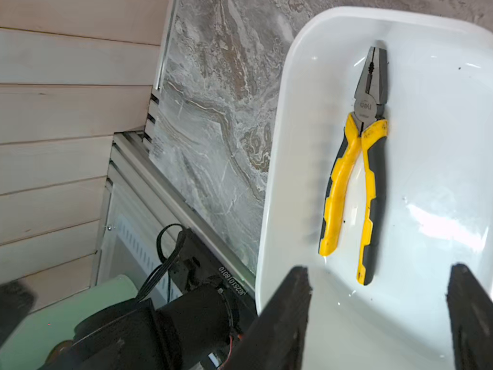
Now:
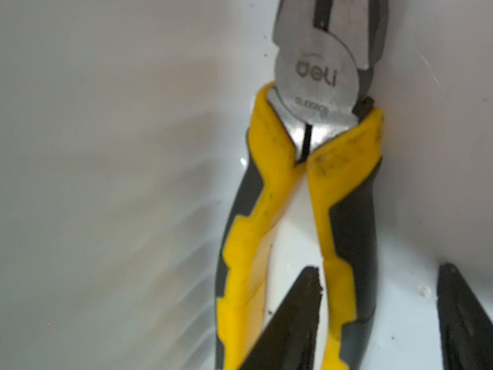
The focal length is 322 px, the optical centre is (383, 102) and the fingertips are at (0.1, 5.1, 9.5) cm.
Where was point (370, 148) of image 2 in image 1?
[381, 128]
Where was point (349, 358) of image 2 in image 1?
[373, 218]
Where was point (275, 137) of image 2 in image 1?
[353, 127]
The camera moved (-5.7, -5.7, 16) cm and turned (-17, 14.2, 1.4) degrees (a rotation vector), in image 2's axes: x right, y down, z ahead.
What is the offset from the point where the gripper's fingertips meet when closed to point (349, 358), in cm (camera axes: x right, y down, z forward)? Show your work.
In image 1: (373, 218)
Lens distortion: small
With the camera's turn undone = (373, 218) rotated by (17, -14.2, -1.4) degrees = (295, 121)
Disparity in y = 121 - 358 = -237 px
Pixels from centre = 121 - 102 = 19 px
Depth = (focal length * move down - pixels from centre * move ahead) / disparity = (322 * (-5.7) - 19 * 16) / (-237) = (-1835.4 - 304) / (-237) = -2139.4 / (-237) = 9.0 cm
Right of the camera: about -0.9 cm
Down from the camera: about 6.7 cm
Offset = (right, down, depth) - fingertips = (-0.9, 6.7, 9.0) - (0.1, 5.1, 9.5) = (-1.0, 1.6, -0.5) cm
Between the fingers? maybe
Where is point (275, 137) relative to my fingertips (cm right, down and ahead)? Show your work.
In image 1: (353, 127)
Lens distortion: small, but non-square pixels can throw off triangulation
Estimated depth: about 7.6 cm
Right of the camera = (x - centre x) * depth / focal length = (275 - 383) * 7.6 / 322 = -2.5 cm
Down from the camera = (y - centre y) * depth / focal length = (137 - 102) * 7.6 / 322 = 0.8 cm
Offset = (right, down, depth) - fingertips = (-2.5, 0.8, 7.6) - (0.1, 5.1, 9.5) = (-2.6, -4.3, -1.9) cm
Between the fingers? no
